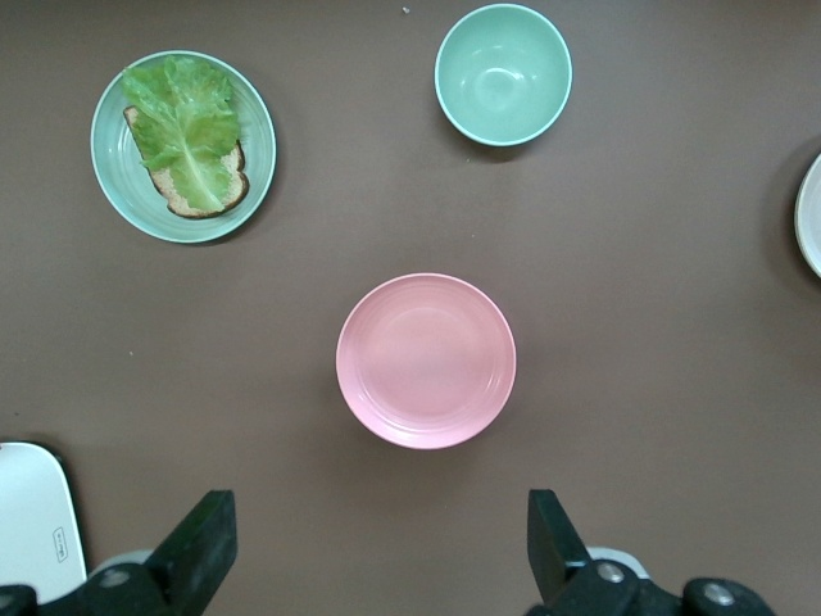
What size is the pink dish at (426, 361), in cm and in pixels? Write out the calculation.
Physical size: about 19.7 cm
Edge pixels: (336, 361), (516, 361)
Apparent size = 516 - 336 = 180 px
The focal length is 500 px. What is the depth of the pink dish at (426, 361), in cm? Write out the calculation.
Distance from the camera = focal length * physical size / apparent size = 500 * 19.7 / 180 = 54.7 cm
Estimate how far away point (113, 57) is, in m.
0.542
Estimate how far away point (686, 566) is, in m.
0.588
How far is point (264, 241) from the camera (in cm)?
55.9
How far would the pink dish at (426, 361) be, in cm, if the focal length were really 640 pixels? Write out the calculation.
Distance from the camera = focal length * physical size / apparent size = 640 * 19.7 / 180 = 70.0 cm
